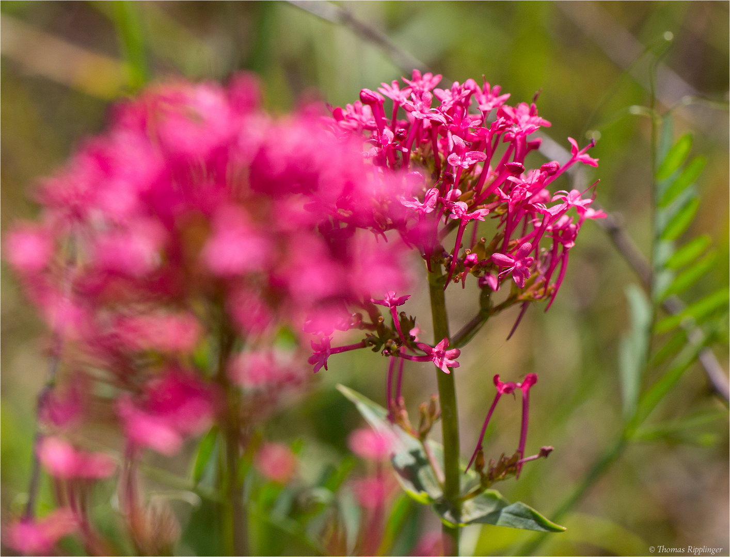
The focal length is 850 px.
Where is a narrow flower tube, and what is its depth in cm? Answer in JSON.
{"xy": [525, 413], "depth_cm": 11.5}
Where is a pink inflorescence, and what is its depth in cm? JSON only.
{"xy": [458, 198], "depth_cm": 11.0}
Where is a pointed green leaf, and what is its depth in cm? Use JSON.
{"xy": [410, 453], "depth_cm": 12.4}
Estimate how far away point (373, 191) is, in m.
0.11
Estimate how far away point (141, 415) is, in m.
0.15
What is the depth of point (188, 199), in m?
0.15
